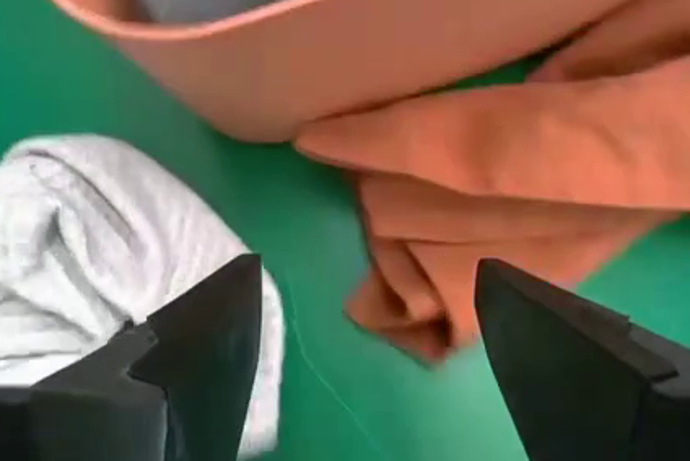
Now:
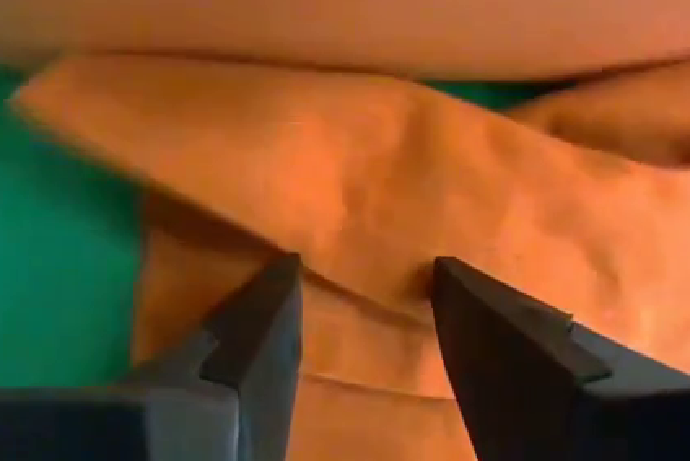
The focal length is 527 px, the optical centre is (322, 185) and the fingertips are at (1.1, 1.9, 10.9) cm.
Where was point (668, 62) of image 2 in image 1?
[629, 2]
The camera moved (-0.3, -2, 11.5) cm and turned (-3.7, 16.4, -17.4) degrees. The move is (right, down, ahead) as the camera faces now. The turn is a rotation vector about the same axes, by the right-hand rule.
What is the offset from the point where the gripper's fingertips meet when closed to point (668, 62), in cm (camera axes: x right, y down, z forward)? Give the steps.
Same point in image 1: (629, 2)
Lens distortion: small
Without the rotation = (629, 2) rotated by (3.7, -16.4, 17.4) degrees = (496, 58)
Shift in x = 496 − 668 = -172 px
Pixels from centre = 496 − 322 = 174 px
Depth = (focal length × move right − pixels from centre × move ahead) ÷ shift = (527 × (-0.3) − 174 × 11.5) ÷ (-172) = (-158.1 − 2001) ÷ (-172) = -2159.1 ÷ (-172) = 12.6 cm
Right of the camera = (x − centre x) × depth ÷ focal length = (668 − 322) × 12.6 ÷ 527 = 8.3 cm
Down from the camera = (y − centre y) × depth ÷ focal length = (62 − 185) × 12.6 ÷ 527 = -2.9 cm
From the fingertips = (right, down, depth) − fingertips = (8.3, -2.9, 12.6) − (1.1, 1.9, 10.9) = (7.2, -4.8, 1.7) cm
Between the fingers? no
